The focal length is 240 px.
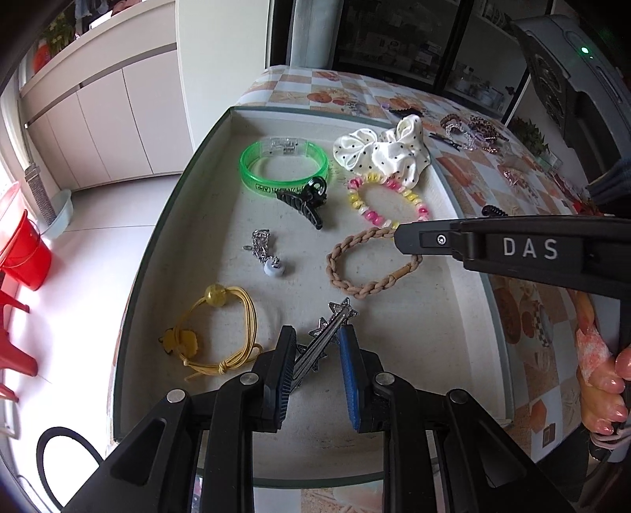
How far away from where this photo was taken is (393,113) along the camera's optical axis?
0.33 metres

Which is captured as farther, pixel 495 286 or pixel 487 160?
pixel 487 160

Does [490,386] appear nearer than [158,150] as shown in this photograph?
Yes

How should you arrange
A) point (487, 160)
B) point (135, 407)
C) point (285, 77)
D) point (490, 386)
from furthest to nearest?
point (285, 77)
point (487, 160)
point (490, 386)
point (135, 407)

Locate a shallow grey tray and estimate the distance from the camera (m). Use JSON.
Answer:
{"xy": [166, 221], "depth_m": 0.126}

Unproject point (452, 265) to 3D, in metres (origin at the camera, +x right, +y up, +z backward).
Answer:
(0.105, 0.003, -0.171)

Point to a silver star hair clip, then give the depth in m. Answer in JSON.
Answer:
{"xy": [327, 336], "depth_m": 0.125}

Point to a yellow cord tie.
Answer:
(213, 332)

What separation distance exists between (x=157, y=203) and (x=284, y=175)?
994 millimetres

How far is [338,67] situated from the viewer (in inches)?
28.60

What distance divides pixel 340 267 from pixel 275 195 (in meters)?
0.08

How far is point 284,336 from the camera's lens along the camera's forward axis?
10.4 cm

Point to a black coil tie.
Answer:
(493,211)

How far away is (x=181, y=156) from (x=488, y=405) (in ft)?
3.73

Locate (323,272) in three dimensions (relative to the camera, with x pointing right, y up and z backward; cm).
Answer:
(0.3, -0.2, -15.4)

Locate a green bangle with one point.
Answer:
(284, 166)

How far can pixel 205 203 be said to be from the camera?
17.2 cm

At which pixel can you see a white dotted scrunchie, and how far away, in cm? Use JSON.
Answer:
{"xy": [379, 152], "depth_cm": 19.3}

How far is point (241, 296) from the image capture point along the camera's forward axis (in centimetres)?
13.0

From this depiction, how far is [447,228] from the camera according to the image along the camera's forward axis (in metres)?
0.11

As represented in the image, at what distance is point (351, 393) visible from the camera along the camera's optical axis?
0.255ft

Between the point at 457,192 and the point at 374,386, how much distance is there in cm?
25.2

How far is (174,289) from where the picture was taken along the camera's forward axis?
0.438ft
